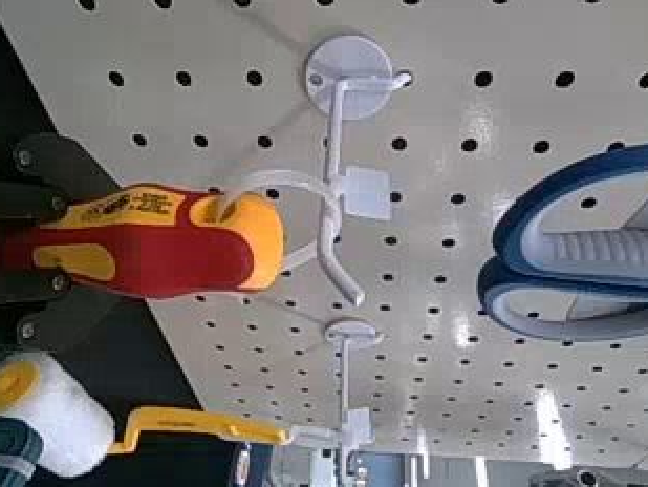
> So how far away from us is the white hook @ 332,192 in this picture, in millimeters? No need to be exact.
125 mm.
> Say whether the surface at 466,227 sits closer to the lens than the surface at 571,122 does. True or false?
False.
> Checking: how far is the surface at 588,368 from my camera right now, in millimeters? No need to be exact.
302 mm.
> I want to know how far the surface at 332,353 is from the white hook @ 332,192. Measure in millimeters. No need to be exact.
214 mm.
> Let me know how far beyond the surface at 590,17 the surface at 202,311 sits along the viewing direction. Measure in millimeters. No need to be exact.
145 mm.
